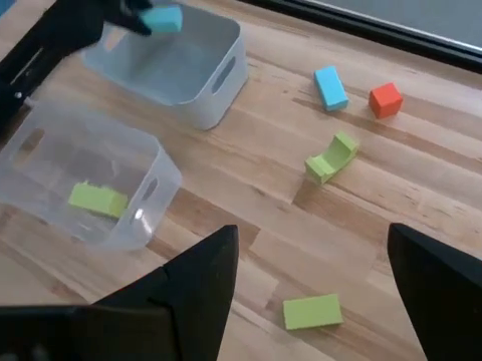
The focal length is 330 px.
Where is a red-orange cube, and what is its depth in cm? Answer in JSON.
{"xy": [386, 99], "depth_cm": 41.3}
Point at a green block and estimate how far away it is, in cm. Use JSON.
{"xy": [314, 311], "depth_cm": 35.2}
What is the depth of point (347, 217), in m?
0.397
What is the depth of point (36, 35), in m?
0.558
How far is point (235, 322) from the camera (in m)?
0.371
